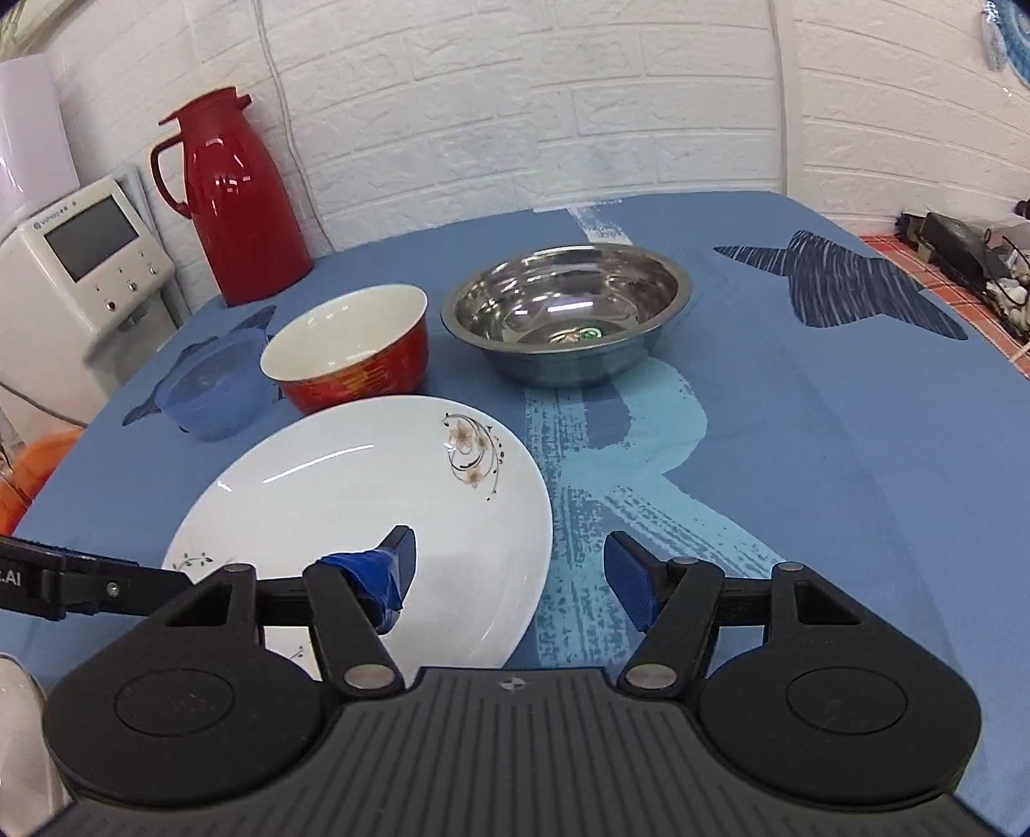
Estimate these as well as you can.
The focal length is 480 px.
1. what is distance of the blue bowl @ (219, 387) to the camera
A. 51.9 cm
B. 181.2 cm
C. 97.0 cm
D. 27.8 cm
D. 27.8 cm
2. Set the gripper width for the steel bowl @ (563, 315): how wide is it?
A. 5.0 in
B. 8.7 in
A. 5.0 in
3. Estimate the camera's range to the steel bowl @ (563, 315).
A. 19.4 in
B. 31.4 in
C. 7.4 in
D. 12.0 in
D. 12.0 in
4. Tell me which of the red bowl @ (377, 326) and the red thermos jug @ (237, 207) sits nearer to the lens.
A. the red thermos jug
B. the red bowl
B. the red bowl
